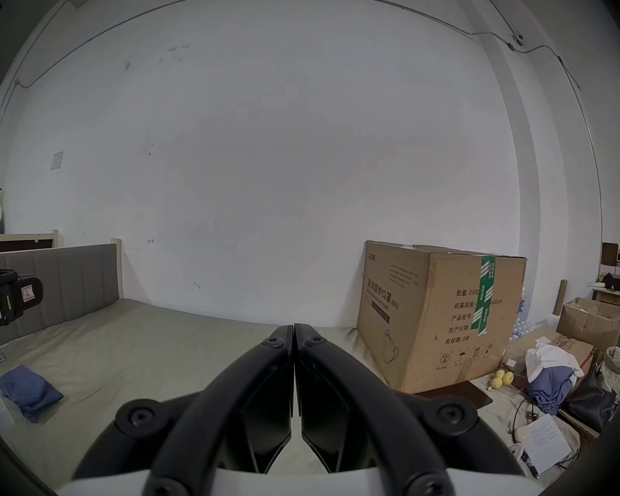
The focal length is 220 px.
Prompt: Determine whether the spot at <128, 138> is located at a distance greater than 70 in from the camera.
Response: no

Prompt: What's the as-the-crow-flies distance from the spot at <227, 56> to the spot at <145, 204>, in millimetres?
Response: 1124 mm

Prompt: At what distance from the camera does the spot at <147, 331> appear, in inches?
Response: 30.8 in

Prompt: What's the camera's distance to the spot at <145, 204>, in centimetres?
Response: 105.5 cm

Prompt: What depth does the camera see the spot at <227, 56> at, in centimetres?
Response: 100.1 cm

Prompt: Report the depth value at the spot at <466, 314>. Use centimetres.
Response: 58.5 cm

